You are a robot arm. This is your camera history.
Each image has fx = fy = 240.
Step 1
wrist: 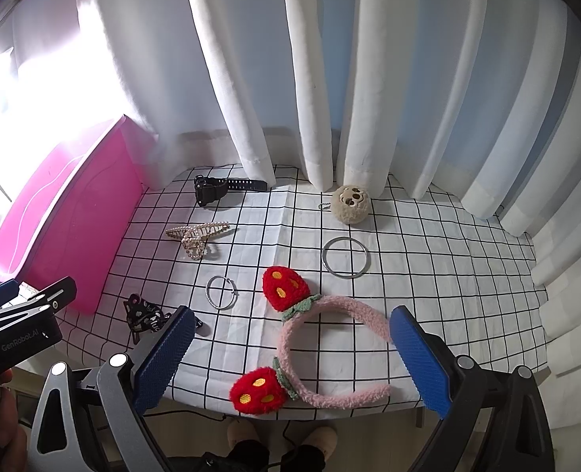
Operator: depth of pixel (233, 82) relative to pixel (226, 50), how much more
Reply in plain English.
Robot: Taking pixel (226, 50) as the reference, pixel (233, 82) is farther away by 4.1 cm.
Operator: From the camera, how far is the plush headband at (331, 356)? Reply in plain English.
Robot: Looking through the camera, the plush headband at (331, 356) is about 28.6 cm away.
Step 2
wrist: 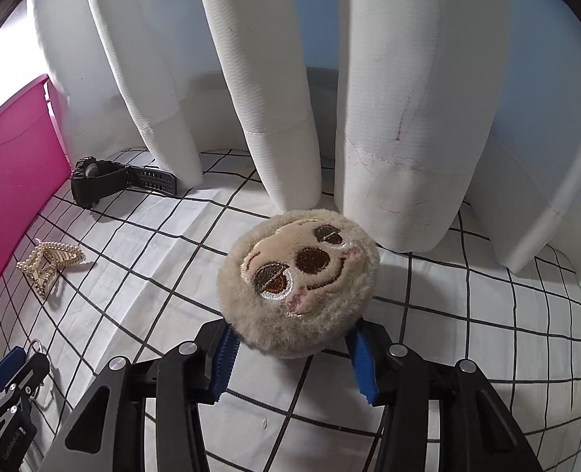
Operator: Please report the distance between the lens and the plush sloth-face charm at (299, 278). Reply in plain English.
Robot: The camera depth at the plush sloth-face charm at (299, 278) is 8.9 cm.
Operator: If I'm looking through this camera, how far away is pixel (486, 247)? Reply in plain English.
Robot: The depth of pixel (486, 247) is 15.3 cm.
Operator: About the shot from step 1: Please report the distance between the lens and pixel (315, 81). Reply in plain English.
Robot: Looking through the camera, pixel (315, 81) is about 27.8 cm away.
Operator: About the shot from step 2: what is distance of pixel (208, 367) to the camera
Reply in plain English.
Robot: The camera is separated from pixel (208, 367) by 6.8 cm.
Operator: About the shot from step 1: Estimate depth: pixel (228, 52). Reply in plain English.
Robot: The camera's distance to pixel (228, 52) comes out to 24.8 cm.
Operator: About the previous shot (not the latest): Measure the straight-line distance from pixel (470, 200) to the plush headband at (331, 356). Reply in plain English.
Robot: The straight-line distance between pixel (470, 200) and the plush headband at (331, 356) is 41.9 cm.
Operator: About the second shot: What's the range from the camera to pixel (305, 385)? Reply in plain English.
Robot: Measured from the camera, pixel (305, 385) is 10.7 cm away.
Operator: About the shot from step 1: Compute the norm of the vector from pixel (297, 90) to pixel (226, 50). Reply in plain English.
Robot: Between pixel (297, 90) and pixel (226, 50), the distance is 11.6 cm.
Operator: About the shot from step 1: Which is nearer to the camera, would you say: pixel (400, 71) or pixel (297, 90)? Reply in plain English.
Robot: Of pixel (400, 71) and pixel (297, 90), the shallower in depth is pixel (400, 71).
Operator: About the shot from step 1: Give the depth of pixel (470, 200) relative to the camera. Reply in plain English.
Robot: Relative to the camera, pixel (470, 200) sits at a depth of 40.8 cm.
